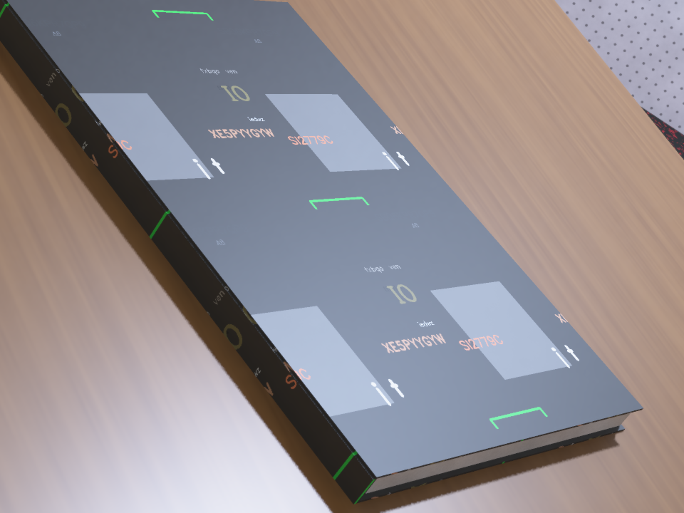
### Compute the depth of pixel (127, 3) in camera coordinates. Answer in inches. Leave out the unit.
27.8

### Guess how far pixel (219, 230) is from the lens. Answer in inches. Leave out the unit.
24.3

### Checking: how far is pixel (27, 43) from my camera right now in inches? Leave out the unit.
25.6

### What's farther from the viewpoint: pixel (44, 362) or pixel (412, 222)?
pixel (412, 222)

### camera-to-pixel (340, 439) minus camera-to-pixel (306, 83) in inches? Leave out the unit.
-6.7

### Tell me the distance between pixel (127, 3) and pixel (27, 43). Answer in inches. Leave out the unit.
2.6

